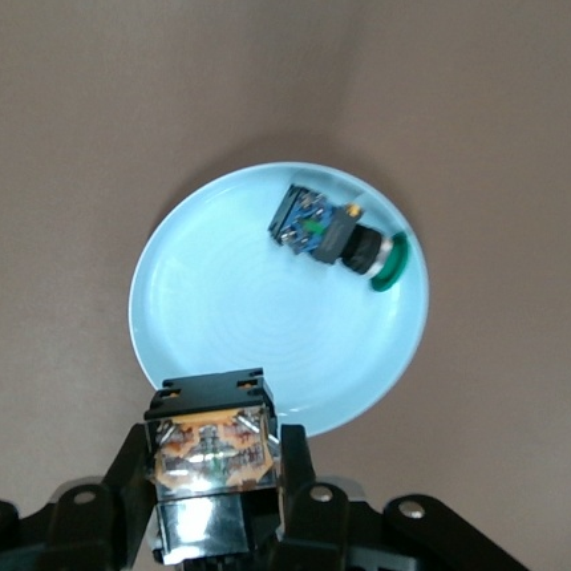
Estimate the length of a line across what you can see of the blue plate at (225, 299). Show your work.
Actual size ≈ 18.4 cm
Opposite edges: (145, 247), (422, 333)
Size in pixels = √((422 - 145)² + (333 - 247)²) = 290 px
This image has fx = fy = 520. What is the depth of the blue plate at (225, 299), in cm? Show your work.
Depth = focal length × actual size / size in pixels = 520 × 18.4 / 290 = 33.0 cm
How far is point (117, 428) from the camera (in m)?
0.35
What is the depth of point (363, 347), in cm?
35.1
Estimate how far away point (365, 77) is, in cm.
30.0
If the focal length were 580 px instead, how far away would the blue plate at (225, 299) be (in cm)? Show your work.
Depth = focal length × actual size / size in pixels = 580 × 18.4 / 290 = 36.8 cm
